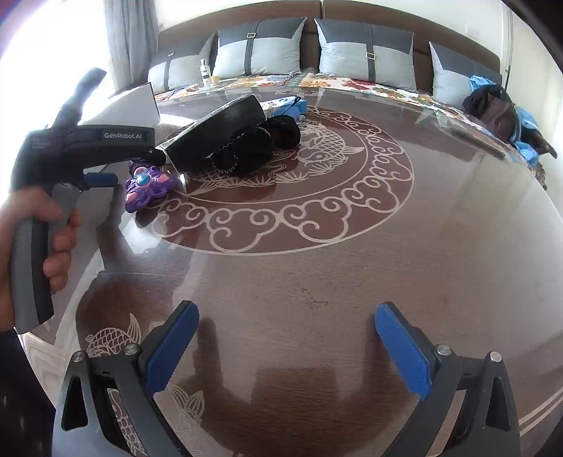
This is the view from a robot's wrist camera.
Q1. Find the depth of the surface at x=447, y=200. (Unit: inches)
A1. 6.7in

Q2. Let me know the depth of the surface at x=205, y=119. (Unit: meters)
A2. 0.169m

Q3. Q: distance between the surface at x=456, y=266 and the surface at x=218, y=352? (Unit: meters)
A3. 0.171m

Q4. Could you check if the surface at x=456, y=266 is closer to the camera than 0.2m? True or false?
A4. true

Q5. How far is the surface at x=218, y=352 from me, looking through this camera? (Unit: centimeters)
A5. 10.2cm

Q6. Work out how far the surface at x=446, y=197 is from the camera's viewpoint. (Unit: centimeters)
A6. 17.3cm

